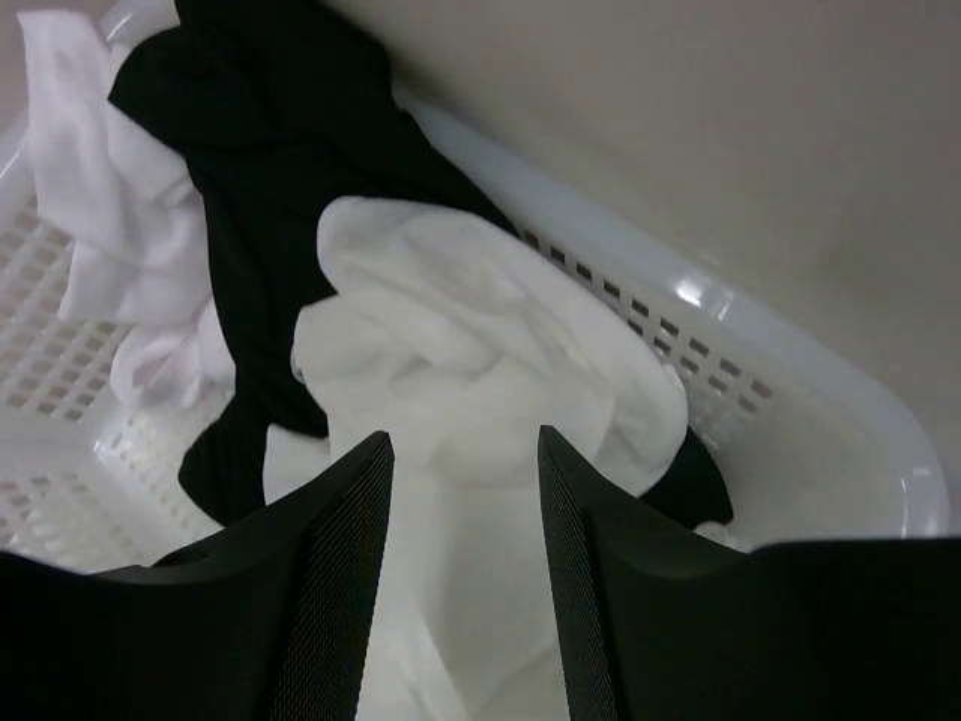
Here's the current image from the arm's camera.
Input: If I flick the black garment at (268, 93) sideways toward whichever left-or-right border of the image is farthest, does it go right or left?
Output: right
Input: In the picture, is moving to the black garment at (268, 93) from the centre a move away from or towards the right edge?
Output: away from
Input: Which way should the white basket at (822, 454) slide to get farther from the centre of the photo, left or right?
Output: right
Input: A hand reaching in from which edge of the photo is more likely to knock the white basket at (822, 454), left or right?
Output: right
